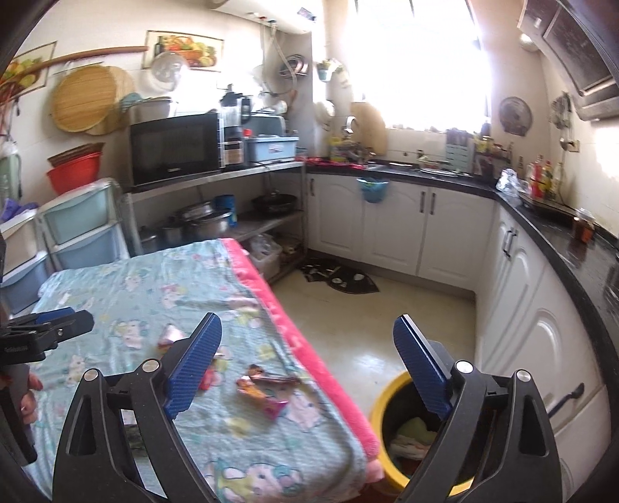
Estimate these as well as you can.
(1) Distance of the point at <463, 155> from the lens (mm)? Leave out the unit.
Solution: 1371
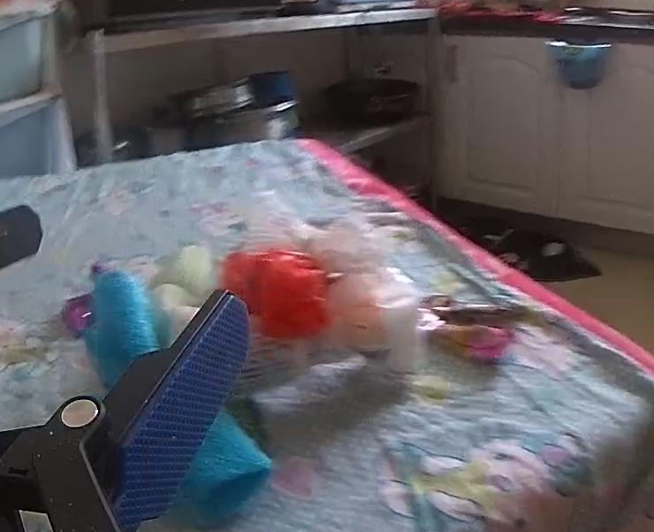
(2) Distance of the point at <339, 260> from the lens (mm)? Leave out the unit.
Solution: 329
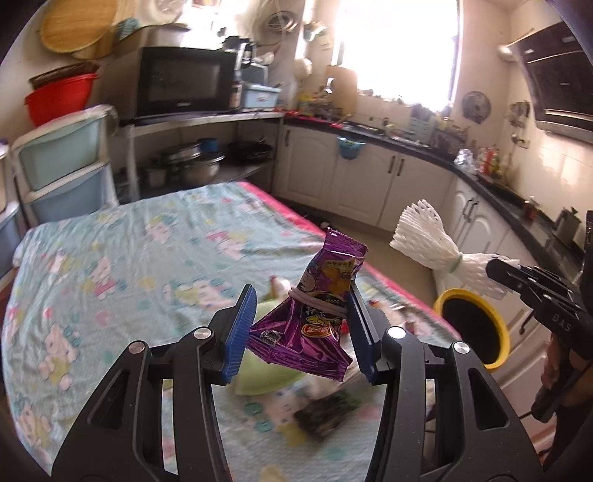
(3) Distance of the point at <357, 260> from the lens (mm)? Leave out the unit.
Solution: 104
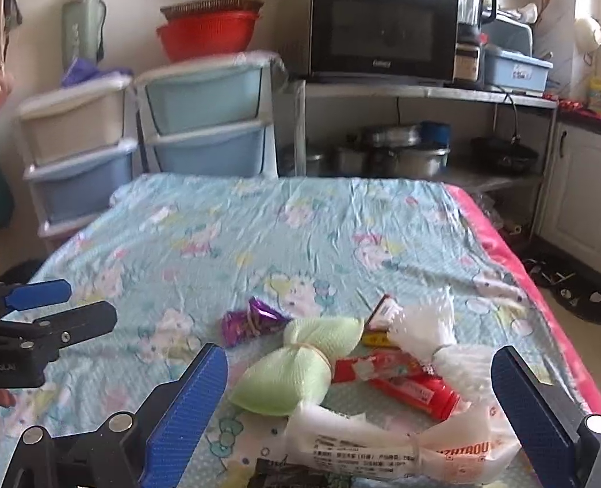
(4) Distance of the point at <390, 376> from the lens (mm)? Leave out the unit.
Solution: 279
